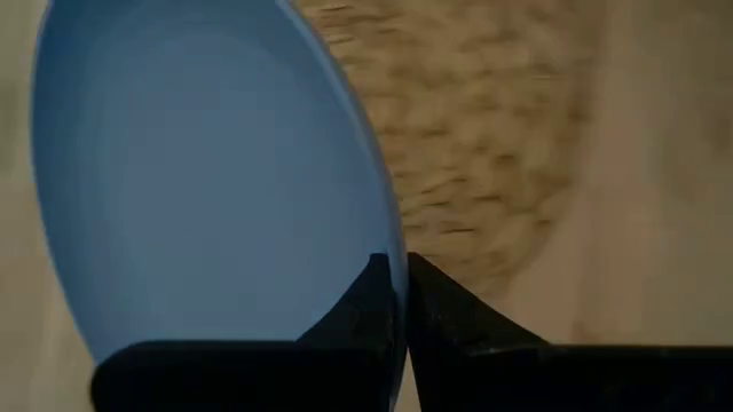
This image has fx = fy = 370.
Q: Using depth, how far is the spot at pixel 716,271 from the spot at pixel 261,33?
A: Approximately 33.8cm
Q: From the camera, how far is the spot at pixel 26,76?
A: Approximately 28.9cm
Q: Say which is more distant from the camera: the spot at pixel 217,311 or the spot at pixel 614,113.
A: The spot at pixel 614,113
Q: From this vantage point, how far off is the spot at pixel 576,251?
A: Approximately 27.0cm
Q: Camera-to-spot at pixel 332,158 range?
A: Approximately 11.6cm
